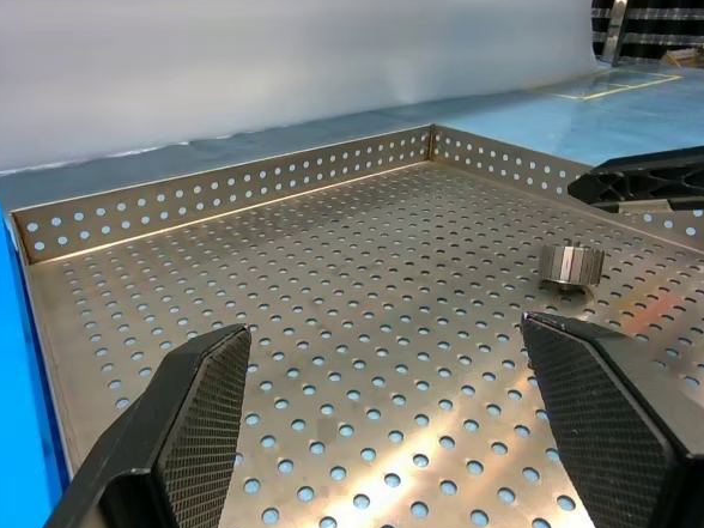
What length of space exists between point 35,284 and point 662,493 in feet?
1.178

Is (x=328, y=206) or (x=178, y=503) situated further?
(x=328, y=206)

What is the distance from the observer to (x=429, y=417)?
0.223 m

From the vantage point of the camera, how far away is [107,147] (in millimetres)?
528

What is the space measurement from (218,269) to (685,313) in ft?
1.003

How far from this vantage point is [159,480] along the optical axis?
0.195ft

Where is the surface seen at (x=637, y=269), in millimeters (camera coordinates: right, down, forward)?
(200, 4, 332)

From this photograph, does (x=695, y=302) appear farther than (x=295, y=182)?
No

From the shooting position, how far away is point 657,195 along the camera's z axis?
28.1 cm

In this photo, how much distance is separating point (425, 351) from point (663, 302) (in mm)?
163

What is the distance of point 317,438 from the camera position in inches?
8.33

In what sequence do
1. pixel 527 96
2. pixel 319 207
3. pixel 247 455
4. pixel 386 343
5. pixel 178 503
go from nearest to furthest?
pixel 178 503 < pixel 247 455 < pixel 386 343 < pixel 319 207 < pixel 527 96

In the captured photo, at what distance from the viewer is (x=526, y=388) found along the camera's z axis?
9.37 inches

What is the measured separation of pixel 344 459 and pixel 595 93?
0.873 meters

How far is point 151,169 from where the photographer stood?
0.490 meters

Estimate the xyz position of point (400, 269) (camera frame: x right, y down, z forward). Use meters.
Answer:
(0.034, 0.004, 0.338)

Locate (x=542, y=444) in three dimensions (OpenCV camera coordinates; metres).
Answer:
(0.084, 0.080, 0.208)

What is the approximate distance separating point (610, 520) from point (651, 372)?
0.024m

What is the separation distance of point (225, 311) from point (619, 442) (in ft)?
0.833

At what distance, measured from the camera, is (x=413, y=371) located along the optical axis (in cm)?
24.9

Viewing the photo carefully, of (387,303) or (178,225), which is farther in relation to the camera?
(178,225)

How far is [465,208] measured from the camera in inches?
16.75

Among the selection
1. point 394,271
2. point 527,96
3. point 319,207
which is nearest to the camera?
point 394,271
